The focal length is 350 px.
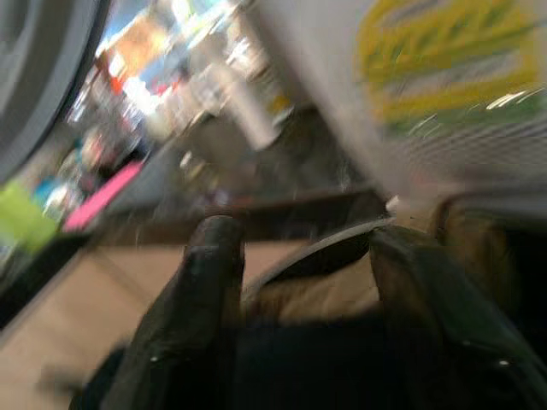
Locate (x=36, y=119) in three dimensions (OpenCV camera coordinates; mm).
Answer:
(-117, -41, 167)

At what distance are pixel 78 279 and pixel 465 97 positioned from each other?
39.62 inches

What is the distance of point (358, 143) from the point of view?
0.270 metres

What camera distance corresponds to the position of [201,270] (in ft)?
0.223

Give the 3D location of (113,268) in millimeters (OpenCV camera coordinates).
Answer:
(-463, 183, 978)

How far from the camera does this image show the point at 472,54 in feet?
0.545

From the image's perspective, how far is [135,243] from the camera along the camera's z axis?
860 mm

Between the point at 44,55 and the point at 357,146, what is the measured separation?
0.684 ft

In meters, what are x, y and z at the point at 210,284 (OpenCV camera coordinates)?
(-0.013, 0.015, 0.066)

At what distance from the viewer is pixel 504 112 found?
0.178 meters

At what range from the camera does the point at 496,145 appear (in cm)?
19.5

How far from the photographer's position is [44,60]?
155mm

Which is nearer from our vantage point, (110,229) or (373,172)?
(373,172)

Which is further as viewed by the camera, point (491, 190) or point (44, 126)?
point (491, 190)

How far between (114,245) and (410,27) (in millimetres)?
906

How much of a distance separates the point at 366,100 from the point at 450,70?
57 millimetres

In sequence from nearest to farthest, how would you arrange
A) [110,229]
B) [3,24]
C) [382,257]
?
1. [382,257]
2. [3,24]
3. [110,229]

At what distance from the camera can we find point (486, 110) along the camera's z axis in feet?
0.598

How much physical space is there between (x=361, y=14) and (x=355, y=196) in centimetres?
26.9

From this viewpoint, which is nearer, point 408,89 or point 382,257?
point 382,257

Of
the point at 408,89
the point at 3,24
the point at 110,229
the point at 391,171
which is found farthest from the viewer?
the point at 110,229

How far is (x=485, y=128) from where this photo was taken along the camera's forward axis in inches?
7.49

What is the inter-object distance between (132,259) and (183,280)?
3.042 ft
